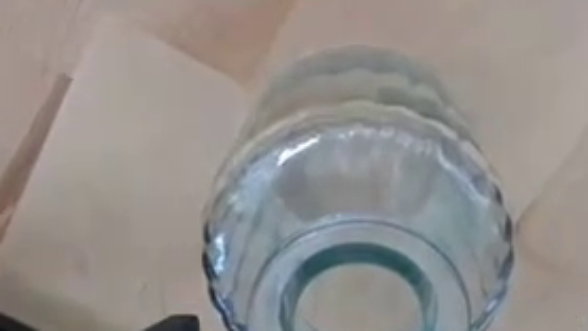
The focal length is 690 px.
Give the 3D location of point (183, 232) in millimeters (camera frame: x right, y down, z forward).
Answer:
(-33, 21, 213)

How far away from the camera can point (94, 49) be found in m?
0.198

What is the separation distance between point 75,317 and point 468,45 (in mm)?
149

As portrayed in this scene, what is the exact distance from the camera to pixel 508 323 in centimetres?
21.5

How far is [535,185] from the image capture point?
7.88 inches

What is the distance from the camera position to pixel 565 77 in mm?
190

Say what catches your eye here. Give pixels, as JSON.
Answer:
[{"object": "lone clear vase", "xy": [357, 228]}]

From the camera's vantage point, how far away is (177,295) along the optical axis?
0.721 feet

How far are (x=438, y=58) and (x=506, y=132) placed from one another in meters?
0.029

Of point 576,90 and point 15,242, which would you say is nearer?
point 576,90

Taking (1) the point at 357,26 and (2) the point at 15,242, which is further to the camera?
(2) the point at 15,242

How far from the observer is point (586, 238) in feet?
0.669

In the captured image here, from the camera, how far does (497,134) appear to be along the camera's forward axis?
19.6 centimetres

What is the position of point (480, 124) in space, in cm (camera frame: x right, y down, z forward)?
(5.4, -1.2, 19.6)

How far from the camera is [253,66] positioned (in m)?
0.196

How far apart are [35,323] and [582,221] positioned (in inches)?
6.97

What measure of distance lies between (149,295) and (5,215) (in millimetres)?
50
